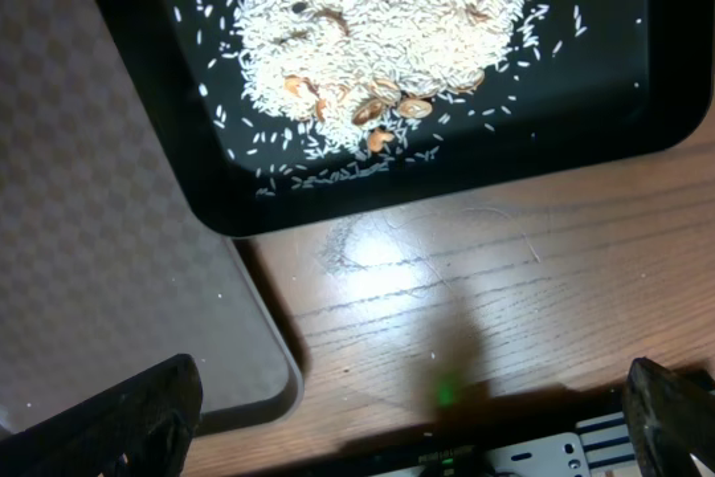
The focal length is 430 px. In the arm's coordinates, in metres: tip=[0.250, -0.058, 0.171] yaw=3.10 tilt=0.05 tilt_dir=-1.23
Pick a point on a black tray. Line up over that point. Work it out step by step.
Black tray: pixel (612, 104)
Spot straight below the gripper: (413, 194)
Offset right in the picture ≈ 0.111 m
Offset up in the picture ≈ 0.047 m
Picture right, in the arm's axes = (cos(yaw), sin(yaw)) = (cos(3.10), sin(3.10)) = (-0.999, 0.042)
Picture up, in the arm's axes = (-sin(yaw), cos(yaw)) = (-0.042, -0.999)
Move = offset right * picture right + offset up * picture up = 0.111 * (-0.999, 0.042) + 0.047 * (-0.042, -0.999) = (-0.113, -0.042) m
Target = tip + move = (0.250, -0.058) + (-0.113, -0.042) = (0.137, -0.100) m
Distance to move = sqrt((-0.113)^2 + (-0.042)^2) = 0.121 m
Lined up before the move (within 0.02 m)? 0.121 >= 0.02, so no
